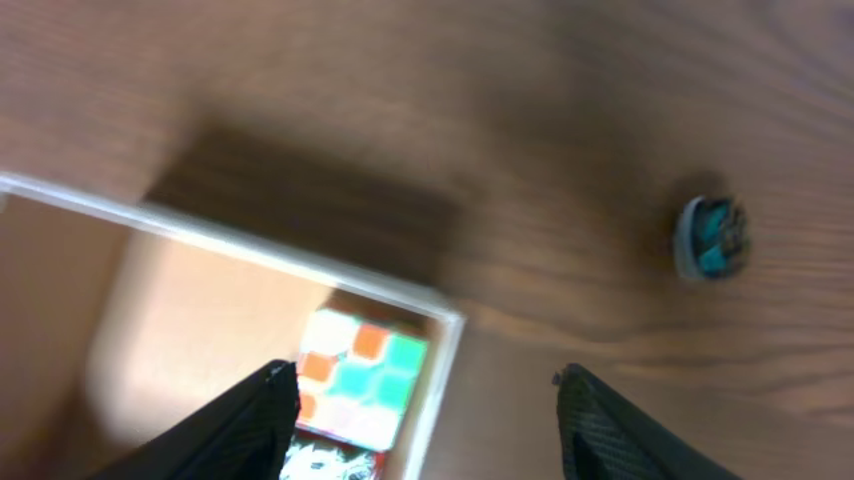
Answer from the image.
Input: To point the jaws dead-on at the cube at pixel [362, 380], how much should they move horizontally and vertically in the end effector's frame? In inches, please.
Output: Left by 1.2 in; down by 3.2 in.
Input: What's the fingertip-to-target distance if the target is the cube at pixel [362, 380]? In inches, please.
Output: 5.0 in.
